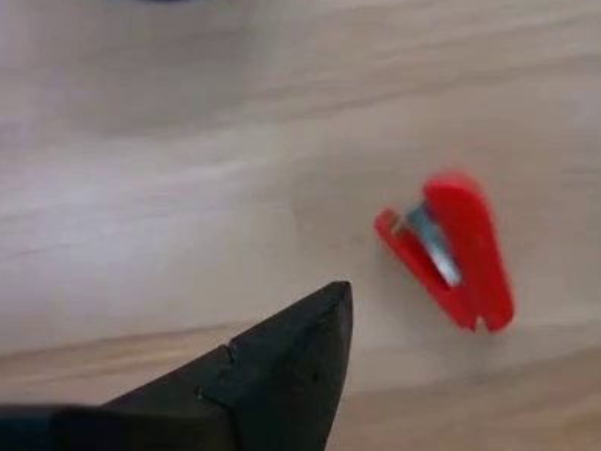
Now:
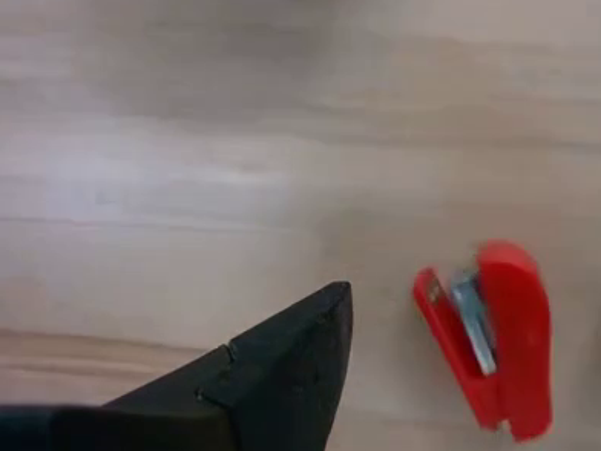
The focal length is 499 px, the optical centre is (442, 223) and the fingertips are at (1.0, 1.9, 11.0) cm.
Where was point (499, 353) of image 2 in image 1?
[458, 261]
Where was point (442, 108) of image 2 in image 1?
[365, 70]
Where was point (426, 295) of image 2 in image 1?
[390, 232]
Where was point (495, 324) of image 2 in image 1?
[449, 237]
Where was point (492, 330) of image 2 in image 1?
[448, 244]
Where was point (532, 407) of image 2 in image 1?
[496, 299]
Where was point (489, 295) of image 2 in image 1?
[439, 215]
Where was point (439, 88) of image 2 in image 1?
[358, 53]
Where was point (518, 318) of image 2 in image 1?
[466, 227]
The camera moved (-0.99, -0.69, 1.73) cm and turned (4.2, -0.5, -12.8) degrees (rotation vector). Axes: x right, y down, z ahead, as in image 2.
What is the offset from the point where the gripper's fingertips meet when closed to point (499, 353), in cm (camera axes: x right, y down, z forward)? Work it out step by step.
Match in image 1: (458, 261)
Lens distortion: small
Without the rotation = (458, 261) rotated by (-4.2, 0.5, 12.8) degrees = (449, 301)
Shift in y = 301 − 353 = -52 px
Pixels from centre = 301 − 223 = 78 px
Depth = (focal length × move down − pixels from centre × move ahead) / shift = (499 × (-0.69) − 78 × 1.73) / (-52) = (-344.31 − 134.94) / (-52) = -479.25 / (-52) = 9.2 cm
Right of the camera = (x − centre x) × depth / focal length = (499 − 442) × 9.2 / 499 = 1.1 cm
Down from the camera = (y − centre y) × depth / focal length = (353 − 223) × 9.2 / 499 = 2.4 cm
From the fingertips = (right, down, depth) − fingertips = (1.1, 2.4, 9.2) − (1.0, 1.9, 11.0) = (0.1, 0.5, -1.8) cm
Between the fingers? yes
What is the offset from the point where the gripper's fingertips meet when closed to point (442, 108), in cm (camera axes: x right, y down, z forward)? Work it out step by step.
Match in image 1: (365, 70)
Lens distortion: small
Without the rotation = (365, 70) rotated by (-4.2, 0.5, 12.8) degrees = (402, 97)
Shift in x = 402 − 442 = -40 px
Pixels from centre = 402 − 442 = -40 px
Depth = (focal length × move right − pixels from centre × move ahead) / shift = (499 × (-0.99) − (-40) × 1.73) / (-40) = (-494.01 − (-69.2)) / (-40) = -424.81 / (-40) = 10.6 cm
Right of the camera = (x − centre x) × depth / focal length = (442 − 442) × 10.6 / 499 = 0.0 cm
Down from the camera = (y − centre y) × depth / focal length = (108 − 223) × 10.6 / 499 = -2.4 cm
From the fingertips = (right, down, depth) − fingertips = (0.0, -2.4, 10.6) − (1.0, 1.9, 11.0) = (-1.0, -4.3, -0.4) cm
Between the fingers? no
